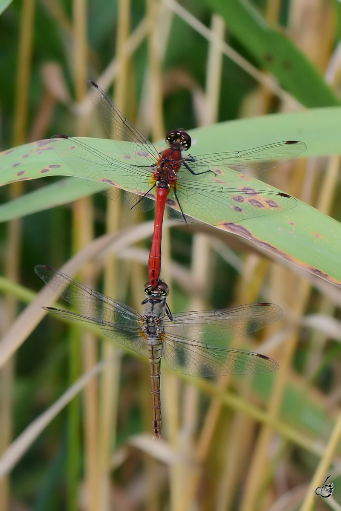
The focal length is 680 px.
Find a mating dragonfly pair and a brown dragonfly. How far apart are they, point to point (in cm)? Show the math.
Mating dragonfly pair: at (191, 201), depth: about 14.4 cm
Brown dragonfly: at (169, 332), depth: about 16.1 cm
Gap in the image plane: about 3.0 cm
Depth gap = 16.1 - 14.4 = 1.7 cm
Distance = sqrt(gap in the image plane^2 + depth gap^2) = sqrt(3.0^2 + 1.7^2) = 3.4 cm
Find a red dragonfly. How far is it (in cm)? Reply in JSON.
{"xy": [175, 174], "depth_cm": 15.6}
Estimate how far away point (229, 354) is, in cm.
15.6
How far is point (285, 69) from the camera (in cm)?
15.7
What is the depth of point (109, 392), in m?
0.175
